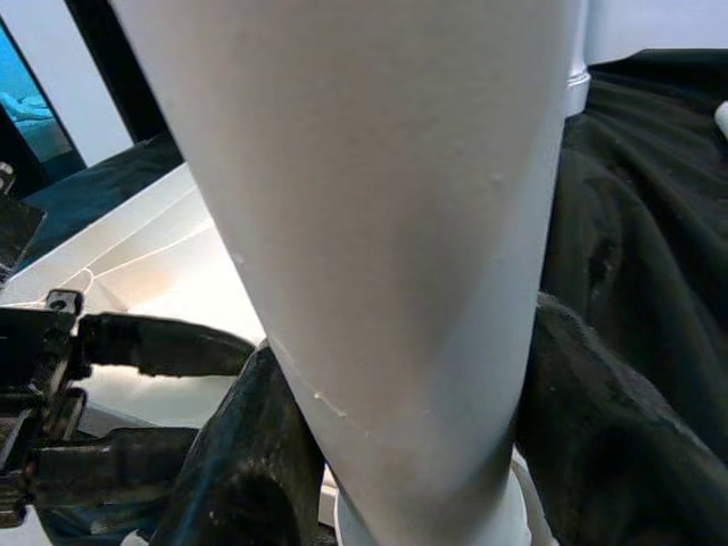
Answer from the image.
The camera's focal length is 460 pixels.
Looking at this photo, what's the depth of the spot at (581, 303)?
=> I'd estimate 28.6 centimeters.
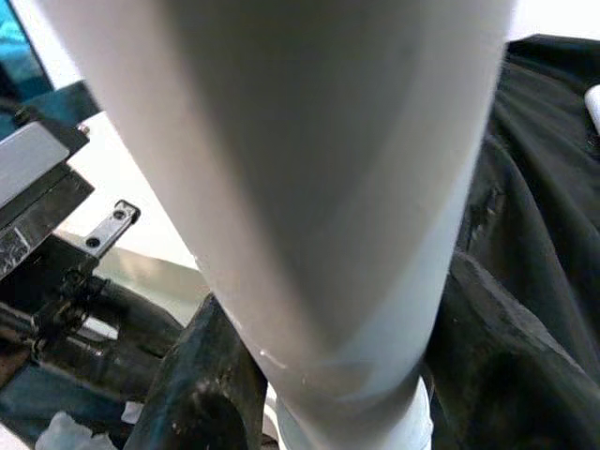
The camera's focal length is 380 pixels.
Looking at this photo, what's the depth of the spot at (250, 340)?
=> I'd estimate 6.2 centimeters.
